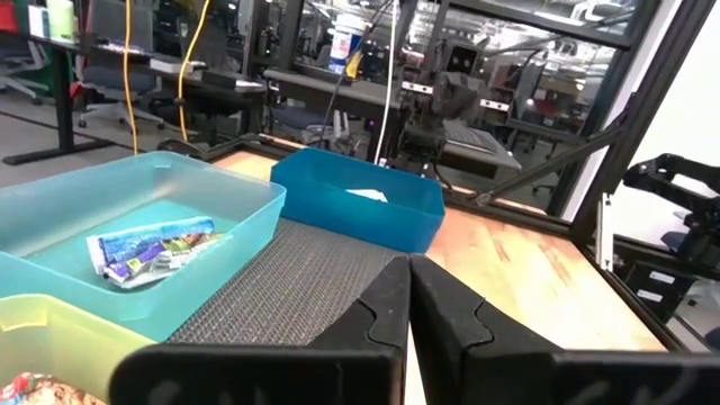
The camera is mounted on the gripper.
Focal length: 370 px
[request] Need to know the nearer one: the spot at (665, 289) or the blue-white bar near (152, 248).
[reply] the blue-white bar near (152, 248)
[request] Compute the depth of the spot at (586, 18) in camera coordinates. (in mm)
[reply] about 3040 mm
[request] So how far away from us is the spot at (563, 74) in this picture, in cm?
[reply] about 324.1 cm
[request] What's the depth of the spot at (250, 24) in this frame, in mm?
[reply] about 2992 mm
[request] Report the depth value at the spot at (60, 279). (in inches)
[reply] about 9.6 in
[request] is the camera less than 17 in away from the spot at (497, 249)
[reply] nope
